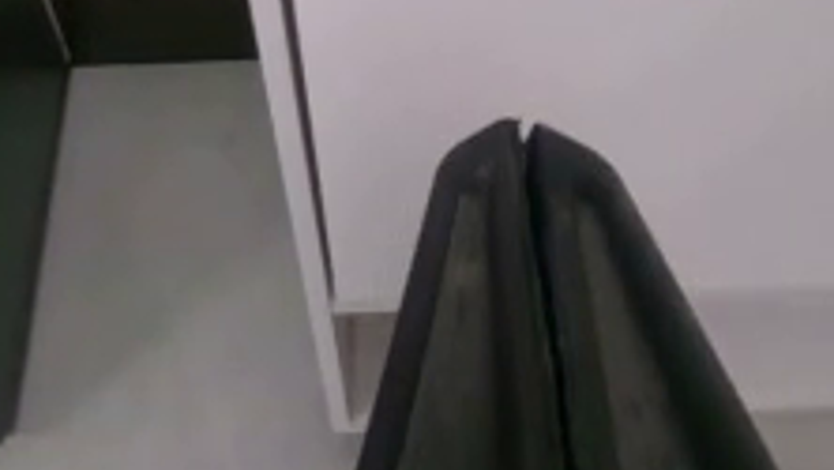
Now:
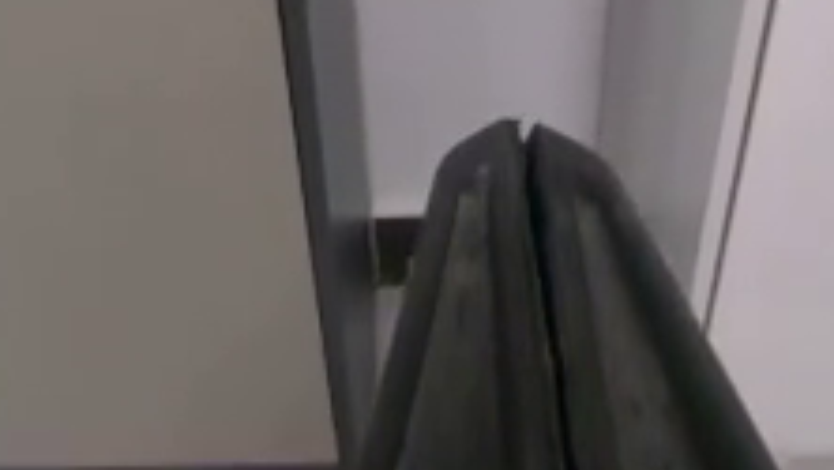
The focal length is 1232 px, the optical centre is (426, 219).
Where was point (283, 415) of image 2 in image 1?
out of view
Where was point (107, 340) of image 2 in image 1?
out of view
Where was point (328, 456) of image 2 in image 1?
out of view
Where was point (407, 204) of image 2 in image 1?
out of view
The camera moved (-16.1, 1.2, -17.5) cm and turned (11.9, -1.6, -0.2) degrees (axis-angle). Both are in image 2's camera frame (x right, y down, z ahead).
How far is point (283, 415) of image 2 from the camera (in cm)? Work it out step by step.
In image 1: out of view, so can't triangulate
Depth ≈ 62.8 cm
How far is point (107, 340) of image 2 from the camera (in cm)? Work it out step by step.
In image 1: out of view, so can't triangulate
Depth ≈ 58.0 cm
